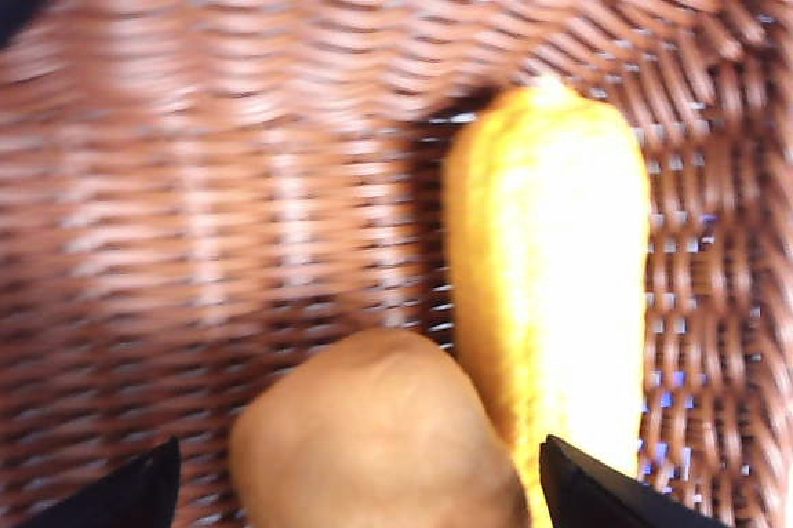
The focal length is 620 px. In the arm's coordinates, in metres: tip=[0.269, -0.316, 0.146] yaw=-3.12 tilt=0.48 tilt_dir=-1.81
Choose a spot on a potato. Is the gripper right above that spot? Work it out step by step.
Potato: pixel (379, 498)
Spot straight below the gripper: (361, 458)
Offset right in the picture ≈ 0.002 m
Offset up in the picture ≈ -0.006 m
Picture right, in the arm's axes = (cos(yaw), sin(yaw)) = (cos(-3.12), sin(-3.12)) = (-1.000, -0.022)
Picture up, in the arm's axes = (-sin(yaw), cos(yaw)) = (0.022, -1.000)
Move = offset right × picture right + offset up × picture up = 0.002 × (-1.000, -0.022) + (-0.006) × (0.022, -1.000) = (-0.002, 0.006) m
Target = tip + move = (0.269, -0.316) + (-0.002, 0.006) = (0.267, -0.310) m
Length of the move = √((-0.002)² + 0.006²) = 0.006 m
Lined up (within 0.02 m)? 0.006 < 0.02, so yes
